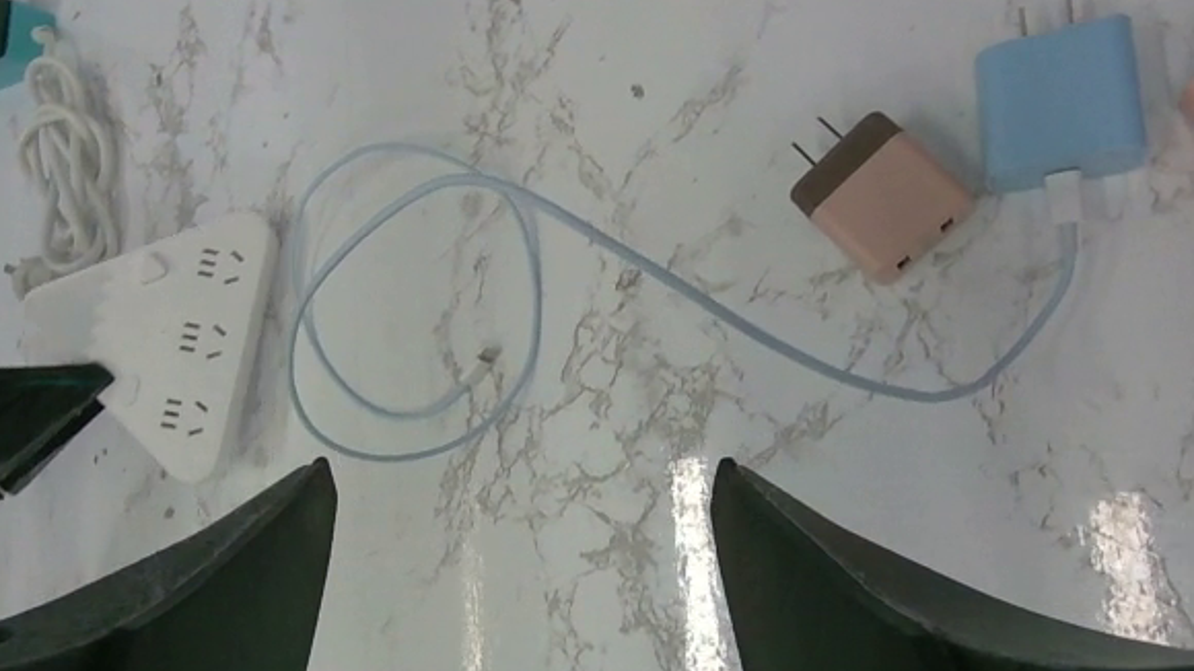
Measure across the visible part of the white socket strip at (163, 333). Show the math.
Physical span ~ 12.2 cm
Edge pixels: (25, 303), (254, 354)
Span in pixels = sqrt((254 - 25)**2 + (354 - 303)**2) = 235 px
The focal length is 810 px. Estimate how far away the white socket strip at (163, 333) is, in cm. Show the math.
Depth = focal length * physical span / span in pixels = 810 * 12.2 / 235 = 42.1 cm
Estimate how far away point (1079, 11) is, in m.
0.263
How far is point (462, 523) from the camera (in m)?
0.382
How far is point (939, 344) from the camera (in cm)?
27.7
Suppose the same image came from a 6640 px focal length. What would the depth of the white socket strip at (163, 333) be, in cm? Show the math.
Depth = focal length * physical span / span in pixels = 6640 * 12.2 / 235 = 344.7 cm
